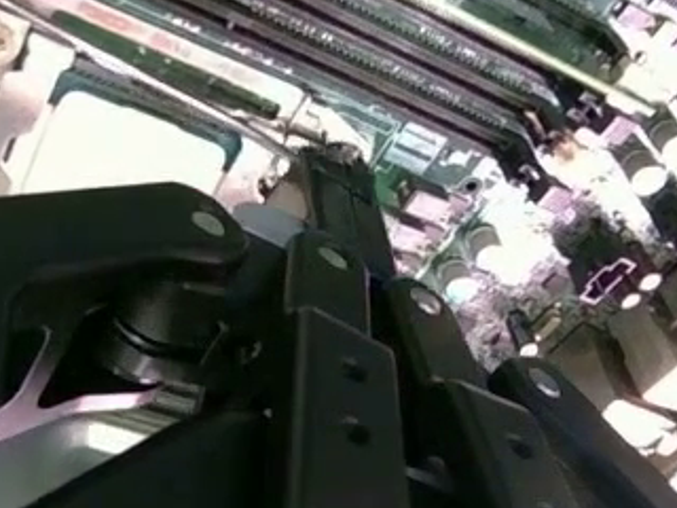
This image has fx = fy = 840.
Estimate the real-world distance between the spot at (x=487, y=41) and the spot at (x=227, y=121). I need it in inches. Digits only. 2.3
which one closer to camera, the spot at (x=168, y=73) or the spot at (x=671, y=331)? spot at (x=168, y=73)
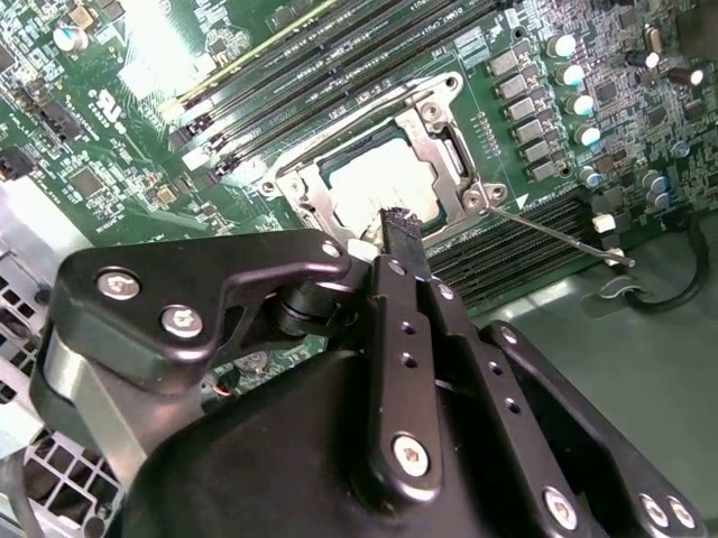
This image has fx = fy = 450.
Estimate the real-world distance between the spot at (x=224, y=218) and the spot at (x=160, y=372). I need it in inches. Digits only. 6.3
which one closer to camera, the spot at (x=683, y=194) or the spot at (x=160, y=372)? spot at (x=160, y=372)
